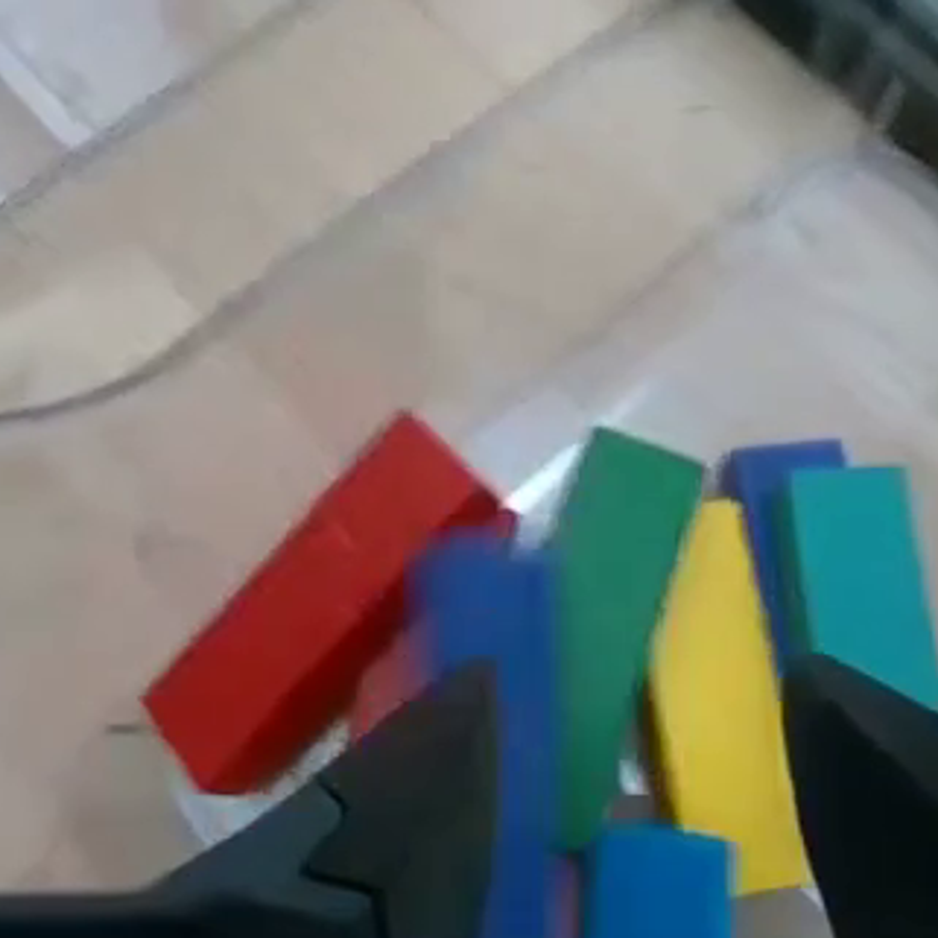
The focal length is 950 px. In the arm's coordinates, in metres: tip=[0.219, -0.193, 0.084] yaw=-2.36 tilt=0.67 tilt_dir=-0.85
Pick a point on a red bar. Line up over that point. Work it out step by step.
Red bar: at (314, 597)
Where the gripper would land: (597, 744)
Gap right in the picture: about -0.051 m
Gap up in the picture: about 0.027 m
Picture right, in the arm's axes = (cos(yaw), sin(yaw)) = (cos(-2.36), sin(-2.36)) = (-0.710, -0.704)
Picture up, in the arm's axes = (-sin(yaw), cos(yaw)) = (0.704, -0.710)
Move = gap right * picture right + gap up * picture up = -0.051 * (-0.710, -0.704) + 0.027 * (0.704, -0.710) = (0.055, 0.017) m
Goal = tip + move = (0.219, -0.193) + (0.055, 0.017) = (0.274, -0.176) m
Distance to move = sqrt(0.055^2 + 0.017^2) = 0.058 m
Lined up before moving (within 0.02 m)? 0.058 >= 0.02, so no
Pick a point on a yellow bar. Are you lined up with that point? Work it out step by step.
Yellow bar: at (717, 688)
Where the gripper would land: (597, 744)
Gap right in the picture: about 0.025 m
Gap up in the picture: about 0.012 m
Picture right, in the arm's axes = (cos(yaw), sin(yaw)) = (cos(-2.36), sin(-2.36)) = (-0.710, -0.704)
Picture up, in the arm's axes = (-sin(yaw), cos(yaw)) = (0.704, -0.710)
Move = gap right * picture right + gap up * picture up = 0.025 * (-0.710, -0.704) + 0.012 * (0.704, -0.710) = (-0.009, -0.026) m
Goal = tip + move = (0.219, -0.193) + (-0.009, -0.026) = (0.210, -0.219) m
Distance to move = sqrt((-0.009)^2 + (-0.026)^2) = 0.028 m
Lined up (within 0.02 m)? 0.028 >= 0.02, so no
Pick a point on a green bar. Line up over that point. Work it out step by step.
Green bar: at (618, 571)
Where the gripper would land: (597, 744)
Gap right in the picture: about 0.004 m
Gap up in the picture: about 0.033 m
Picture right, in the arm's axes = (cos(yaw), sin(yaw)) = (cos(-2.36), sin(-2.36)) = (-0.710, -0.704)
Picture up, in the arm's axes = (-sin(yaw), cos(yaw)) = (0.704, -0.710)
Move = gap right * picture right + gap up * picture up = 0.004 * (-0.710, -0.704) + 0.033 * (0.704, -0.710) = (0.020, -0.026) m
Goal = tip + move = (0.219, -0.193) + (0.020, -0.026) = (0.239, -0.219) m
Distance to move = sqrt(0.020^2 + (-0.026)^2) = 0.033 m
Lined up before moving (within 0.02 m)? 0.033 >= 0.02, so no
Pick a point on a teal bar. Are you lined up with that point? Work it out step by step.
Teal bar: at (851, 588)
Where the gripper would land: (597, 744)
Gap right in the picture: about 0.050 m
Gap up in the picture: about 0.031 m
Picture right, in the arm's axes = (cos(yaw), sin(yaw)) = (cos(-2.36), sin(-2.36)) = (-0.710, -0.704)
Picture up, in the arm's axes = (-sin(yaw), cos(yaw)) = (0.704, -0.710)
Move = gap right * picture right + gap up * picture up = 0.050 * (-0.710, -0.704) + 0.031 * (0.704, -0.710) = (-0.014, -0.057) m
Goal = tip + move = (0.219, -0.193) + (-0.014, -0.057) = (0.205, -0.250) m
Distance to move = sqrt((-0.014)^2 + (-0.057)^2) = 0.059 m
Lined up (within 0.02 m)? 0.059 >= 0.02, so no
